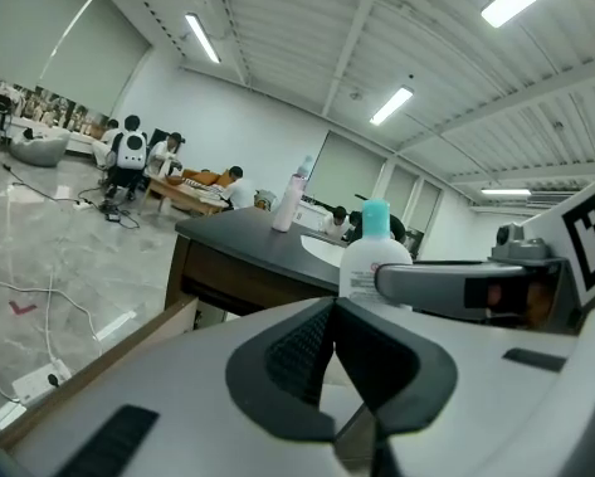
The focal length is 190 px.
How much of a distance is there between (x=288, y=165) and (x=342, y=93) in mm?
1811

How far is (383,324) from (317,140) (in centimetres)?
428.2

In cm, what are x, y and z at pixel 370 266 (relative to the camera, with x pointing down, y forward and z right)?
(2.3, 14.3, 5.6)

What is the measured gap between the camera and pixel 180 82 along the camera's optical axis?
10.671 feet

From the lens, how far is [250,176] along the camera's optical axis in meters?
3.893

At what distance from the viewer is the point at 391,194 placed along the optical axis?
4052 millimetres

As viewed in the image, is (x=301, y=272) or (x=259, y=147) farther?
(x=259, y=147)

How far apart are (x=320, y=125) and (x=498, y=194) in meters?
4.487

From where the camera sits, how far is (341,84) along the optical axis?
2.435 metres

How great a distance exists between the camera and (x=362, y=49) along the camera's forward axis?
1.545 m

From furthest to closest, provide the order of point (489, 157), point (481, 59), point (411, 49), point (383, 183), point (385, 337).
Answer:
point (383, 183) → point (489, 157) → point (411, 49) → point (481, 59) → point (385, 337)

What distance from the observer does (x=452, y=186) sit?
3.768 meters

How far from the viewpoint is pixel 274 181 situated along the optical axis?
3.935 meters

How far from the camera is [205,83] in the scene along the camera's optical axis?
3.321m

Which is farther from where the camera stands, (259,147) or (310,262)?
(259,147)

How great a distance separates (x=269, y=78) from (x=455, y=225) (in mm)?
5706

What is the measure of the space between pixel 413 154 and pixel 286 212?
14.464 feet

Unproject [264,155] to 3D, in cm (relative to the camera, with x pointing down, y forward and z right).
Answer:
(-173.5, 379.5, -73.1)

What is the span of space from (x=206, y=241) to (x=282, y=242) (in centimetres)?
15.2

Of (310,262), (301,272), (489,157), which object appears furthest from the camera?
(489,157)

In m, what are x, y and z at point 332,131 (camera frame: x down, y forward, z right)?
(-2.347, 3.705, 0.731)

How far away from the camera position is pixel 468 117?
1.628 m

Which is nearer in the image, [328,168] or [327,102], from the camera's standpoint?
[327,102]
